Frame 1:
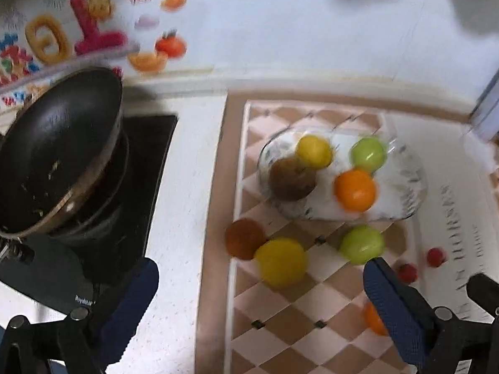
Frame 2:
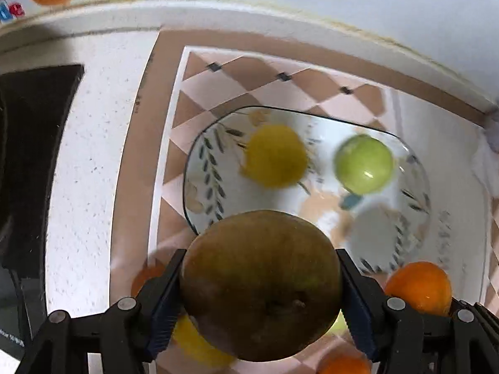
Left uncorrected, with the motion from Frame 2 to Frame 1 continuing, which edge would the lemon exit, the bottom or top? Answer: bottom
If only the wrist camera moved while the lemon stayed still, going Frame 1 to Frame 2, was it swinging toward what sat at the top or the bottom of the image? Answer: the bottom
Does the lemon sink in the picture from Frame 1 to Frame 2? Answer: no
